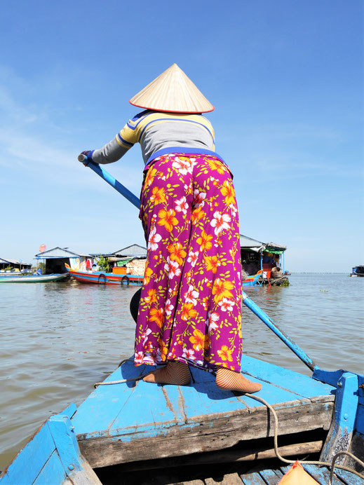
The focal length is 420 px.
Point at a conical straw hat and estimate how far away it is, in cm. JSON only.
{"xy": [172, 94], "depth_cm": 211.3}
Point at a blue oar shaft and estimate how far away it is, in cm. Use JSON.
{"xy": [245, 296], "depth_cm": 217.3}
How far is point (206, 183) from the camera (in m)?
2.001
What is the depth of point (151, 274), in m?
2.005
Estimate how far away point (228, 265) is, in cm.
197.2
